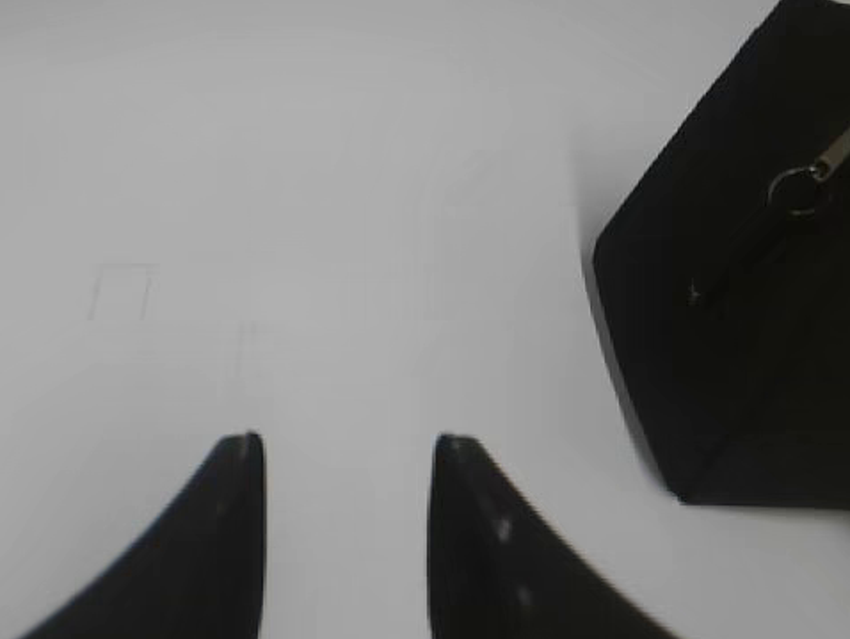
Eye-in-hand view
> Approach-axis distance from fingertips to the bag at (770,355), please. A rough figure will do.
18 cm
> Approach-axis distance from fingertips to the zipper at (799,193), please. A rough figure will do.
18 cm
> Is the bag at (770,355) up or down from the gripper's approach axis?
Down
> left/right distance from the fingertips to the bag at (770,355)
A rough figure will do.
15 cm to the right
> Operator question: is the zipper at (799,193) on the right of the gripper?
Yes
